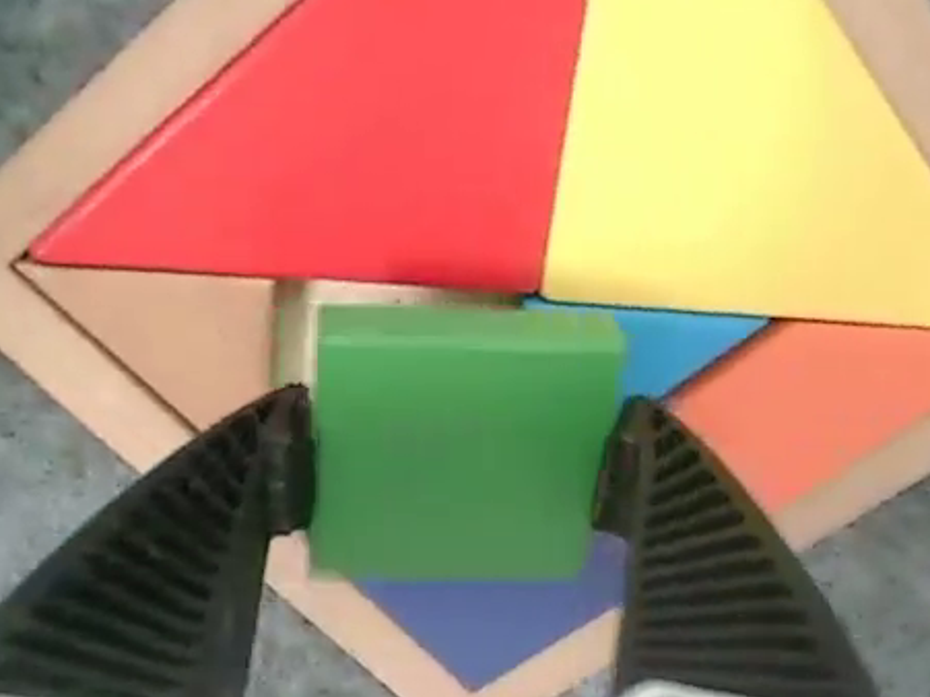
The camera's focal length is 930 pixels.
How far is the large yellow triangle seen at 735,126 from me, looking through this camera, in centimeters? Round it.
Around 12 centimeters.

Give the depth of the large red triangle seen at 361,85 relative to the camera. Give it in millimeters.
It's roughly 114 millimeters from the lens.

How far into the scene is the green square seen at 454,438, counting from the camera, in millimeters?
The green square seen at 454,438 sits about 117 millimeters away.

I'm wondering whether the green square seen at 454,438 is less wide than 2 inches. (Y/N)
Y

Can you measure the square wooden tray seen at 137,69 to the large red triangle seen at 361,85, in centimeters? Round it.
Looks like 3 centimeters.

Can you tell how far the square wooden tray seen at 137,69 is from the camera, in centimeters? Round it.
Approximately 12 centimeters.

